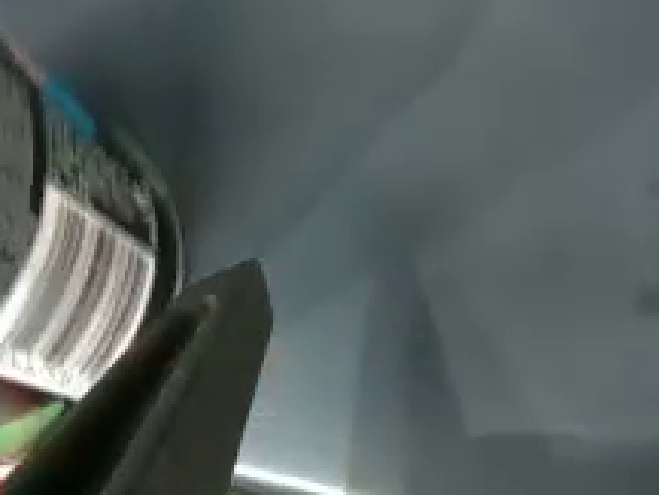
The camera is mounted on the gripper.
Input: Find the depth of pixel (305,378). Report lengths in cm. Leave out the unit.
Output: 17.8
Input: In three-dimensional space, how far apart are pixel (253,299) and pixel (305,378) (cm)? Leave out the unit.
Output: 4.9
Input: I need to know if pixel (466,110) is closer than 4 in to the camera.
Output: Nope
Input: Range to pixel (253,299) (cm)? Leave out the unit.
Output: 13.3
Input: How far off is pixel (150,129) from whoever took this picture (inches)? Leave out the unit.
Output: 7.8
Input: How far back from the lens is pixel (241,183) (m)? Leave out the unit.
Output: 0.191
